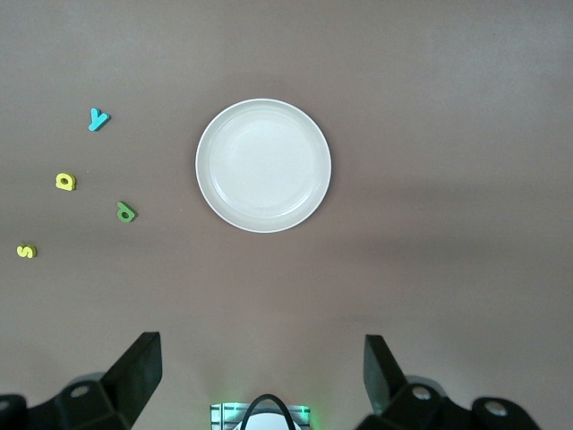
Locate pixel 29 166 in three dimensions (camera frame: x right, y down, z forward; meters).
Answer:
(-0.398, -0.077, 0.528)

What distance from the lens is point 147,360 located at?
0.442 ft

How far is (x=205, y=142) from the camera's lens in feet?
1.642

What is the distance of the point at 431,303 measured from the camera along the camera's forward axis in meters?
0.610

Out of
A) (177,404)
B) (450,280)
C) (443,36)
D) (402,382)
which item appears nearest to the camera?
(402,382)

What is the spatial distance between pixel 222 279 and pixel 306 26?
1.346ft

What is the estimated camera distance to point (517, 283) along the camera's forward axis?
0.601 meters

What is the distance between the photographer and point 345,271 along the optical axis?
590 mm

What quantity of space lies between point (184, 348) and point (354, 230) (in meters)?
0.377

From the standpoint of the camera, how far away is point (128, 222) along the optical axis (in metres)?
0.559

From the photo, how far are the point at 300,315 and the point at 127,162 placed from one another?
38.2cm

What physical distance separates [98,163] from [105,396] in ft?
1.639

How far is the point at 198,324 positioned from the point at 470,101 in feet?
1.882

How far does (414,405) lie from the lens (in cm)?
9.9

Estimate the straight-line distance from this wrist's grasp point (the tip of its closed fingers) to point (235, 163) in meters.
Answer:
0.394

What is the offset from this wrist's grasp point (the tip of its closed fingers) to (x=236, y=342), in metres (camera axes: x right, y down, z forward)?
(-0.084, 0.171, 0.468)

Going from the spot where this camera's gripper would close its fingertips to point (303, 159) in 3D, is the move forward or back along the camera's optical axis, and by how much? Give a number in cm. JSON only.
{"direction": "forward", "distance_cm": 36.1}

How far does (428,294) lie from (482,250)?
116 millimetres

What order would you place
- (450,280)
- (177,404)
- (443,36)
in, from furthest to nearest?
(177,404), (450,280), (443,36)

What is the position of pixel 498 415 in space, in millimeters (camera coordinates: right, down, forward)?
(56, 54, 92)

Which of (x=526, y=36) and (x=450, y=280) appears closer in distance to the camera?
(x=526, y=36)

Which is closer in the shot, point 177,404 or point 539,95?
point 539,95

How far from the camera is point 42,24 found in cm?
46.9

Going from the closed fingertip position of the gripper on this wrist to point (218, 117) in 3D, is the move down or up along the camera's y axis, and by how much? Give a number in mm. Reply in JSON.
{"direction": "up", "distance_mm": 198}

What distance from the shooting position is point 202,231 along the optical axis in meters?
0.564

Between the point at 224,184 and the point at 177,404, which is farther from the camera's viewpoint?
the point at 177,404

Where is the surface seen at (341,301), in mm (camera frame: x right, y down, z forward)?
(93, 149, 607)
